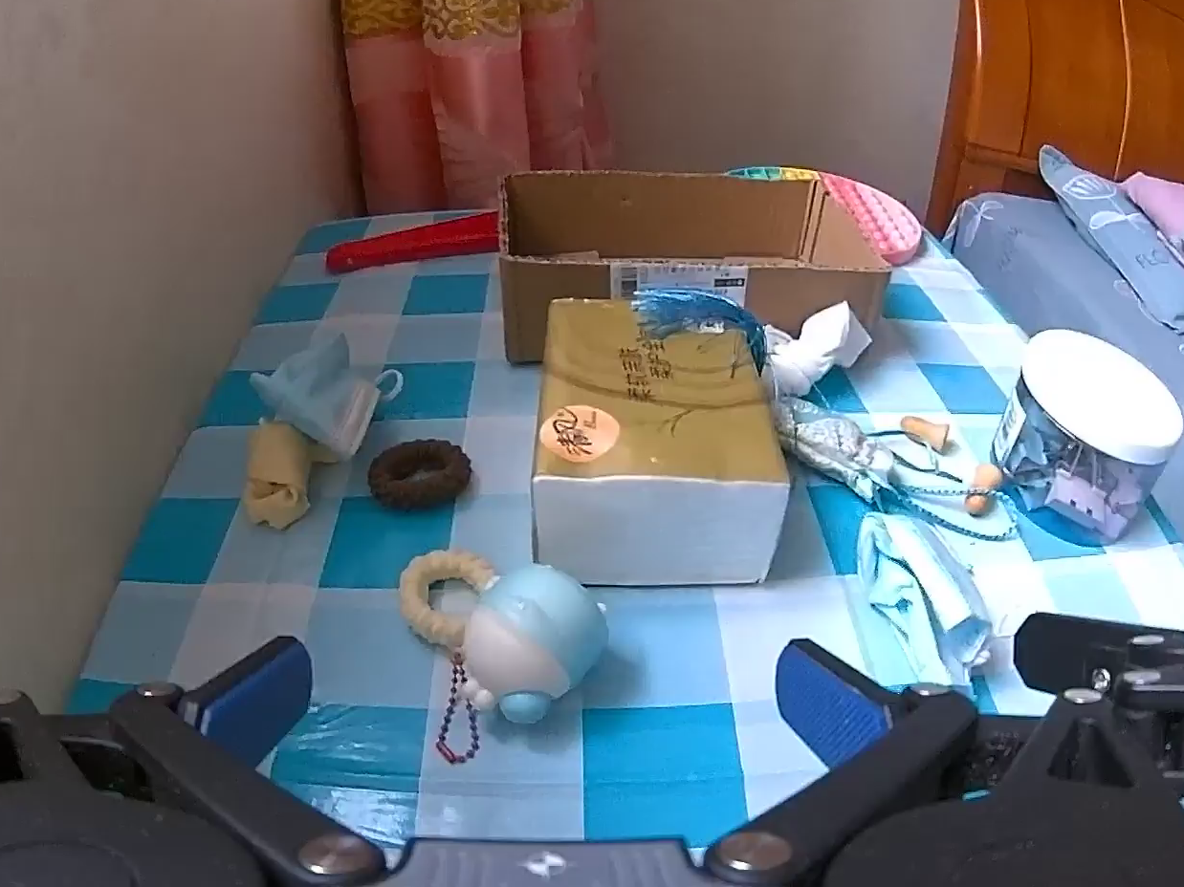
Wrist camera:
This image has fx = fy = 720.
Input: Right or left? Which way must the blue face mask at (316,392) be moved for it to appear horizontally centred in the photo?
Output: right
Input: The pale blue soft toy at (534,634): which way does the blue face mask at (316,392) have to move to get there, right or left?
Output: right
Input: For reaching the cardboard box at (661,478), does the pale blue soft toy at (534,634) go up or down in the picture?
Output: up
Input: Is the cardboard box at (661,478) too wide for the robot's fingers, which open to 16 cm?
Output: nope
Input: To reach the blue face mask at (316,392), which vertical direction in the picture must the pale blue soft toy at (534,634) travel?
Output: up
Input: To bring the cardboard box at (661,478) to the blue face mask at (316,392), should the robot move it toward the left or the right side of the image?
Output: left
